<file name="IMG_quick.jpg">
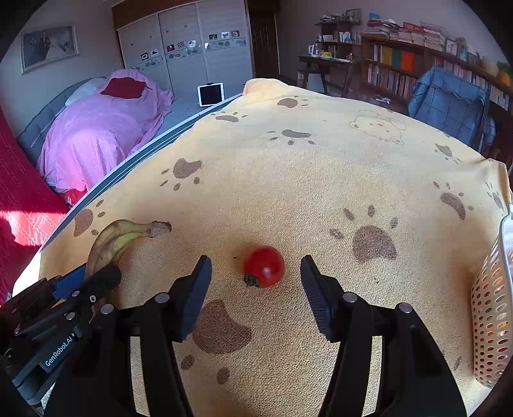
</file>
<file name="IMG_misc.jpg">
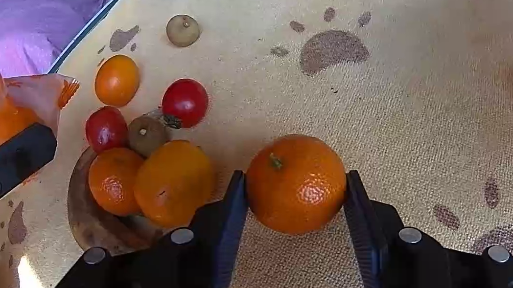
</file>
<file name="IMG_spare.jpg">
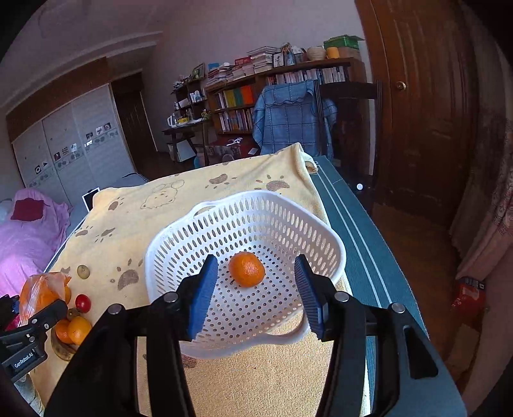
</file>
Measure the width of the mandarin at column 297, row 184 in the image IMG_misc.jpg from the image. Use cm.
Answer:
Around 3.7 cm, I'd say.
